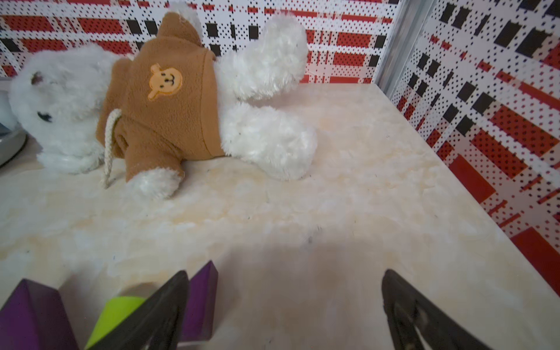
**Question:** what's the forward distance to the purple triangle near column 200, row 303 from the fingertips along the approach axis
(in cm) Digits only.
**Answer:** 1.5

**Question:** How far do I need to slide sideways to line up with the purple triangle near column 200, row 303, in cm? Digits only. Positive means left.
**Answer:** 5.2

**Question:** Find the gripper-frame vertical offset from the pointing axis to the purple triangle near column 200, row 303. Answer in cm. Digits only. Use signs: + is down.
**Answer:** 3.8

